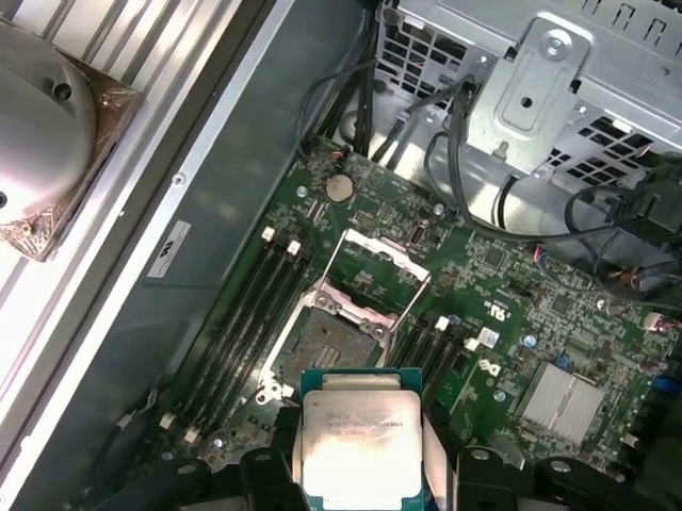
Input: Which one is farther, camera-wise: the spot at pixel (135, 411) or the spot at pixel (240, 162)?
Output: Between the spot at pixel (240, 162) and the spot at pixel (135, 411), the one that lies farther from the camera is the spot at pixel (135, 411).
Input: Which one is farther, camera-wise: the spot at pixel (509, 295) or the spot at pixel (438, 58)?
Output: Between the spot at pixel (438, 58) and the spot at pixel (509, 295), the one that lies farther from the camera is the spot at pixel (509, 295).
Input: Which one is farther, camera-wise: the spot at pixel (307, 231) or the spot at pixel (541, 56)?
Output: Between the spot at pixel (541, 56) and the spot at pixel (307, 231), the one that lies farther from the camera is the spot at pixel (307, 231).
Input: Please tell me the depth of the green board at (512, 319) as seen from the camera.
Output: From where the picture was taken, the green board at (512, 319) is about 30.3 cm away.
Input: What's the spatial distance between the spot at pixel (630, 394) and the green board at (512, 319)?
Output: As the crow flies, the spot at pixel (630, 394) to the green board at (512, 319) is 9.8 cm.
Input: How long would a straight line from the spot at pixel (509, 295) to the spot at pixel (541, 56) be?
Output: The segment joining the spot at pixel (509, 295) and the spot at pixel (541, 56) has a length of 15.6 cm.
